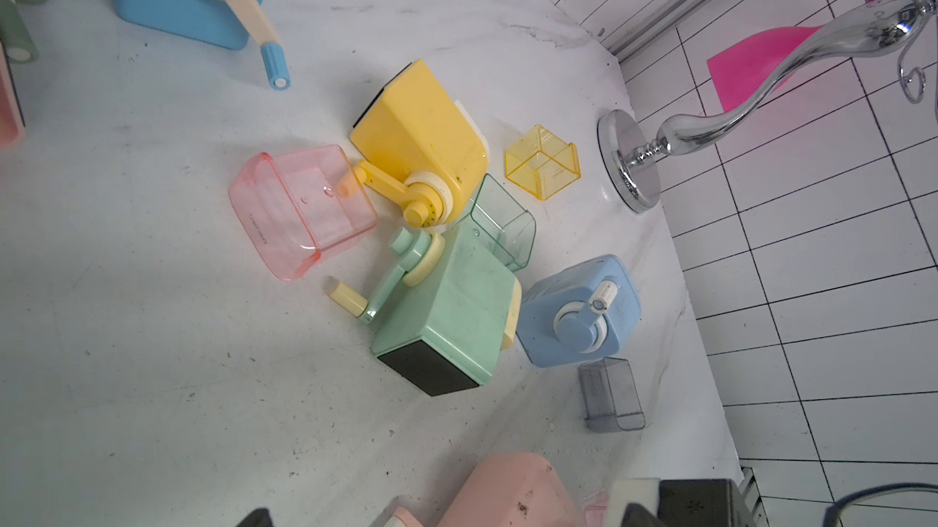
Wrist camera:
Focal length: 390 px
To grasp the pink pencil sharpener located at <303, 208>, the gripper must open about 6.3 cm.
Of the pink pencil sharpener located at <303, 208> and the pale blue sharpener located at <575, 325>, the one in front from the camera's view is the pink pencil sharpener.
